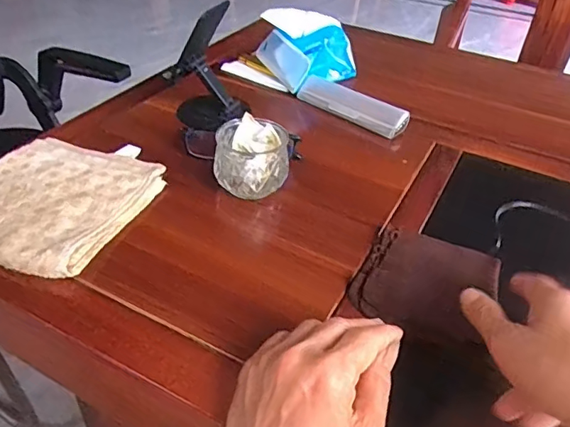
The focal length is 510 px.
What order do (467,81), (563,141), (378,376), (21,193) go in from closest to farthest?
(378,376)
(21,193)
(563,141)
(467,81)

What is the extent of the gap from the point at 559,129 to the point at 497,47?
195.7cm

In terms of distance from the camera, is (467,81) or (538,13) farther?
(538,13)

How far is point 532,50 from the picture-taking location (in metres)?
1.367

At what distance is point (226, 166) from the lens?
0.490 meters

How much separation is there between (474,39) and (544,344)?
2469 millimetres

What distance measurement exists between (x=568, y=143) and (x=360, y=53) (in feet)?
1.058

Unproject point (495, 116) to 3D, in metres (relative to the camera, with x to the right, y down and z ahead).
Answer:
(0.294, -0.135, 0.714)

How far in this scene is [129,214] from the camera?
1.590ft

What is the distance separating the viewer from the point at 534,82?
2.629ft

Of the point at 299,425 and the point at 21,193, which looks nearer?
the point at 299,425

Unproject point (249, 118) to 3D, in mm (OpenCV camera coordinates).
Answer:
(-37, -98, 520)

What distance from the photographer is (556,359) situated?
27.7 cm

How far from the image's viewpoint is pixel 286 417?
0.288 m

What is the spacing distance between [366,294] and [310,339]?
124mm

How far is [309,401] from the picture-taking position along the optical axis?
11.28 inches

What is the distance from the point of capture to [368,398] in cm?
31.6

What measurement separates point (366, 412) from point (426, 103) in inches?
20.58

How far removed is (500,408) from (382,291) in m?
0.125

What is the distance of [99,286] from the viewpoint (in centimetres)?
44.3

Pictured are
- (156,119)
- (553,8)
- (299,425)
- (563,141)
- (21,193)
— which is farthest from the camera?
(553,8)

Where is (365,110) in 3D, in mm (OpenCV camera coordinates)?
(101, -130, 640)

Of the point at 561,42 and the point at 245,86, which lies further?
the point at 561,42
